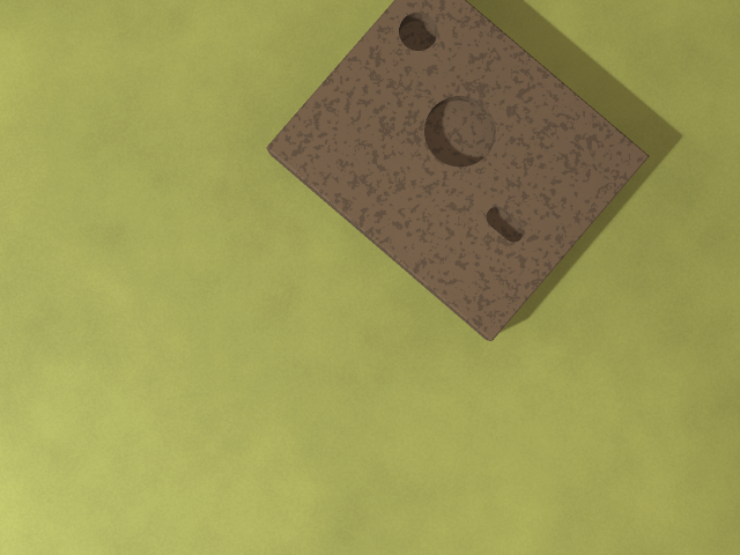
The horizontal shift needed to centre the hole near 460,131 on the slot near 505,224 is 0.03 m.
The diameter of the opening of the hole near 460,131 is 0.02 m.
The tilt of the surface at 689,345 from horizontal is 0°.
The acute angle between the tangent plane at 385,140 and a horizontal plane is 0°.
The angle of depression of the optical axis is 88°.
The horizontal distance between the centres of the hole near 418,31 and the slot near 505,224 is 0.07 m.
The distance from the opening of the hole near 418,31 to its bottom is 0.01 m.
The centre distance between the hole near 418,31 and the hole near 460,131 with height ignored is 0.04 m.
